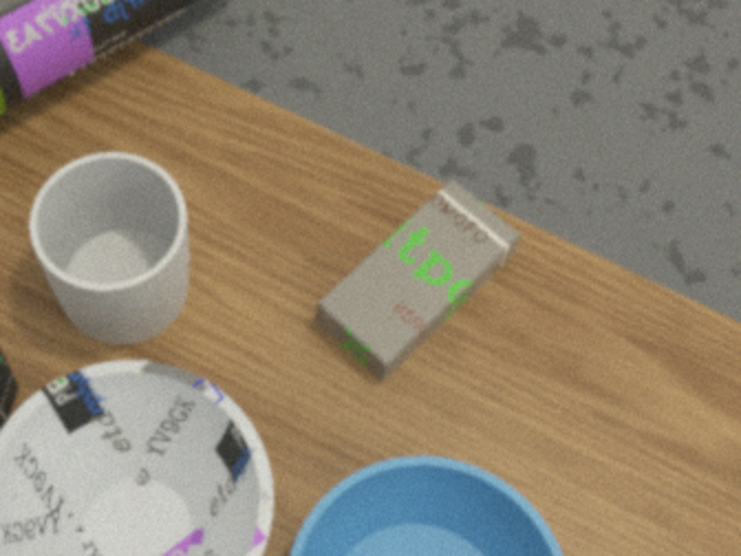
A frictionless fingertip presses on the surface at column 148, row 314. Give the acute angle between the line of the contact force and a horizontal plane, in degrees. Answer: roughly 3°
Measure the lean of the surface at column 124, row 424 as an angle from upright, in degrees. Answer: roughly 32°
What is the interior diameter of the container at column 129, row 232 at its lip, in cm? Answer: roughly 4.5 centimeters
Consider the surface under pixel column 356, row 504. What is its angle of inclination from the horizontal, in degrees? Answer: roughly 73°
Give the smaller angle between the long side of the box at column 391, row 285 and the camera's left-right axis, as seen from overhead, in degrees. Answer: roughly 47°
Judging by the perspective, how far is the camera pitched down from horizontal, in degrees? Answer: roughly 64°
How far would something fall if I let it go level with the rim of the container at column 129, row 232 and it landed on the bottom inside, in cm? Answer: roughly 4.6 centimeters
